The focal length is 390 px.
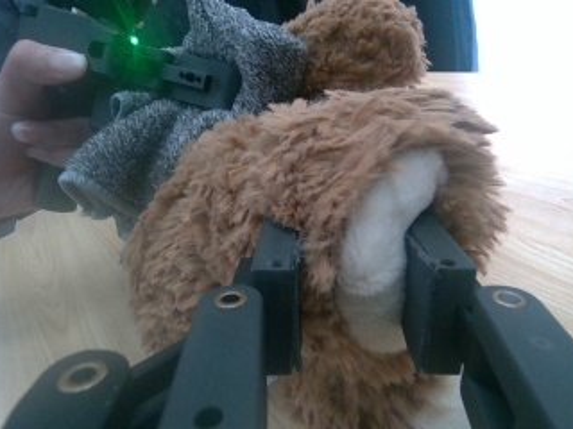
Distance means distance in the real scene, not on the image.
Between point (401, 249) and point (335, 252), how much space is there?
0.58 inches

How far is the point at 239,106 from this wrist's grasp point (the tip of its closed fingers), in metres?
0.108

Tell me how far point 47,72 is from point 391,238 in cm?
18.9

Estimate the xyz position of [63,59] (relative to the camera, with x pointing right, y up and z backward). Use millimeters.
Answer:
(-104, 73, -188)

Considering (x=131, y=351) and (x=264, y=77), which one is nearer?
(x=264, y=77)

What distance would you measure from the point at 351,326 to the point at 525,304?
0.122 feet

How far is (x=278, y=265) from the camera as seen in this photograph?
3.00 inches

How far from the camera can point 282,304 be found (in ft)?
0.248

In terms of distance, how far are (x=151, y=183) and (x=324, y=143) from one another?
0.409 ft

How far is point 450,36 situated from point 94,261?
5.730ft

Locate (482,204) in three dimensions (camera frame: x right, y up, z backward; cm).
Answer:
(4.9, 0.2, -9.3)

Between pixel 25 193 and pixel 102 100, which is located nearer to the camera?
pixel 102 100

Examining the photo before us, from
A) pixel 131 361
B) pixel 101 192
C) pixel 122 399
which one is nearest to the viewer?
pixel 122 399

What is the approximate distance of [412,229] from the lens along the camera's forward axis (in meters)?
0.087

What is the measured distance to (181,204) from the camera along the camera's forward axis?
0.118m

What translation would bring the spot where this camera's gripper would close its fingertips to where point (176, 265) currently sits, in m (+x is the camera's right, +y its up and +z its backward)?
(-0.048, -0.008, -0.003)

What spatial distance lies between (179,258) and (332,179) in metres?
0.053

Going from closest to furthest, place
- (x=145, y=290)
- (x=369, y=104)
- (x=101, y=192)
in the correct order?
(x=369, y=104), (x=145, y=290), (x=101, y=192)

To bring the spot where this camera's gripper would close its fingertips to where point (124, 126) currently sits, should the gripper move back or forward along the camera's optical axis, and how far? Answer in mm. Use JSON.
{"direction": "forward", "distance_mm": 71}

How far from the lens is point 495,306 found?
0.065m

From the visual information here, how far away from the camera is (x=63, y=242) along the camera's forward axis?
0.420 m

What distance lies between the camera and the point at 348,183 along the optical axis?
8.4 centimetres

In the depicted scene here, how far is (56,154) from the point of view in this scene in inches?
8.65

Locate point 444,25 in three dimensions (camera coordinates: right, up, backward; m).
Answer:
(0.680, 0.810, -1.615)

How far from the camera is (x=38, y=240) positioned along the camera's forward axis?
446 mm

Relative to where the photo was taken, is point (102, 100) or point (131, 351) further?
point (131, 351)

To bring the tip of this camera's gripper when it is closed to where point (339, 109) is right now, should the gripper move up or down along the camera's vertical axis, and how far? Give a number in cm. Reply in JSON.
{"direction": "up", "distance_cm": 3.2}
